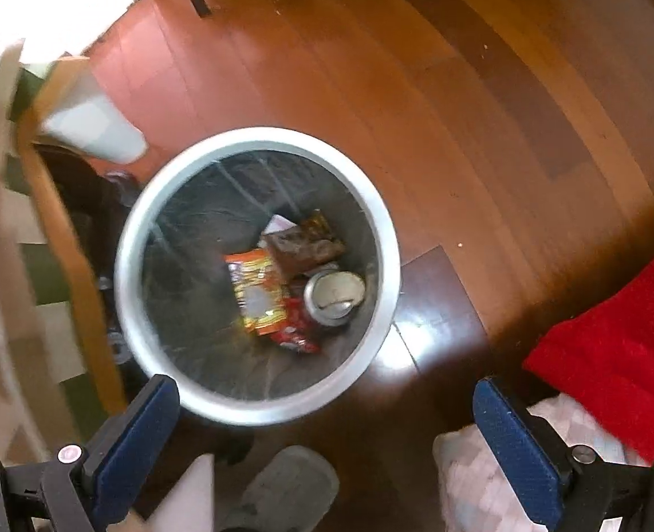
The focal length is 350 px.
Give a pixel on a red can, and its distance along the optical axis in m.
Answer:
(329,304), 0.382 m

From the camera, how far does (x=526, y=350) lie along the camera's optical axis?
0.491 meters

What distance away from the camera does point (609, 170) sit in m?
0.494

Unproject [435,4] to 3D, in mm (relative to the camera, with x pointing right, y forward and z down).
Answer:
(228, 568, -554)

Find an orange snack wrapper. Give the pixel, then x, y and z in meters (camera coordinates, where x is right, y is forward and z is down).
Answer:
[260,298], at (-0.087, 0.454, 0.042)

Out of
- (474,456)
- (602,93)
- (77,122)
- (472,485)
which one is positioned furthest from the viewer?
(602,93)

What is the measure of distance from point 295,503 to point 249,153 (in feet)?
1.560

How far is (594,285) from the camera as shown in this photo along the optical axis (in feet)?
1.584

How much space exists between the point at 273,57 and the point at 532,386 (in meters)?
0.753

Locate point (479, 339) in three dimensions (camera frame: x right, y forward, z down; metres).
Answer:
(0.236, 0.504, 0.113)

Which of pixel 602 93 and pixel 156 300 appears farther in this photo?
pixel 602 93

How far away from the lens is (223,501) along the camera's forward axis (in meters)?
0.524

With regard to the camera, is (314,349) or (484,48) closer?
(314,349)

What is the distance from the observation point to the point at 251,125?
0.586 meters

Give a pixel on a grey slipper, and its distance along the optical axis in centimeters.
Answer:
(288, 484), 45.8 centimeters

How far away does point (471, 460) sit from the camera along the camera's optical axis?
251 mm

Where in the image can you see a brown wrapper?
(306, 246)

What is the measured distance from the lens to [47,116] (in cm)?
36.5

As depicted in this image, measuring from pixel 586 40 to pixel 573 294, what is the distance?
597 millimetres

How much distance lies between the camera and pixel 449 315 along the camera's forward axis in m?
0.514

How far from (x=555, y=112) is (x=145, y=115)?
2.687 feet
